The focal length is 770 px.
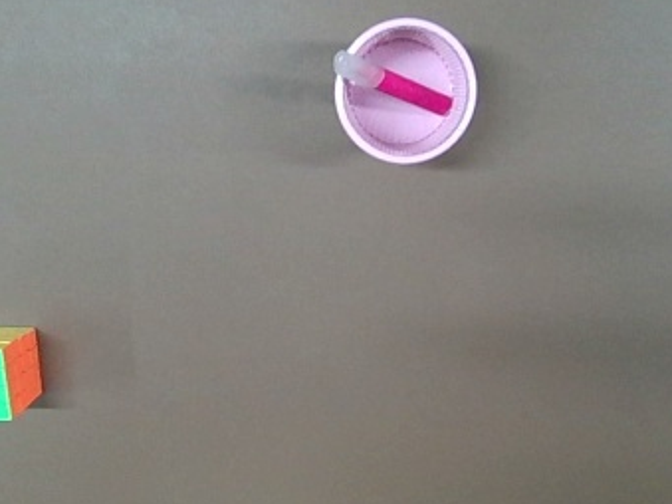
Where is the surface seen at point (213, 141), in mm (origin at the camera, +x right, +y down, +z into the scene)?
(-94, -84, 599)

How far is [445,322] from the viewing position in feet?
2.027

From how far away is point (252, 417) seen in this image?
0.643m

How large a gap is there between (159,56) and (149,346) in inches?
9.05

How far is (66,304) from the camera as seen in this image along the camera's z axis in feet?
2.073

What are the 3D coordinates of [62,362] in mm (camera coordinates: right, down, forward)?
(-229, 93, 642)

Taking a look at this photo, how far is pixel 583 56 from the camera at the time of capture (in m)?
0.573

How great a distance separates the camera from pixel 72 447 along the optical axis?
0.657 meters

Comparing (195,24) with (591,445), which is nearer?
(195,24)

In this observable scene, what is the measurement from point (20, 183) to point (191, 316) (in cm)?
16.9

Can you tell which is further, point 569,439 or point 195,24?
point 569,439

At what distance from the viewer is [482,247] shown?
0.605 meters

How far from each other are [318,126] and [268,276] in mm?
125

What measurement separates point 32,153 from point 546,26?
40.2 cm

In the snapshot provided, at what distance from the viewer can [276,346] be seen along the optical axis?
24.79 inches

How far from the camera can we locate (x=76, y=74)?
595 millimetres

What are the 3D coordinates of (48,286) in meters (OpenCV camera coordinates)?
(-0.234, 0.029, 0.629)

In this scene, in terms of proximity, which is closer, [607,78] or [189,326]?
[607,78]

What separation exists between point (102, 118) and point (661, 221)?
0.439 m

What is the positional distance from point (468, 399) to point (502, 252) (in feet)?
0.413

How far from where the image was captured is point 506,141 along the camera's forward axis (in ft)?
1.928
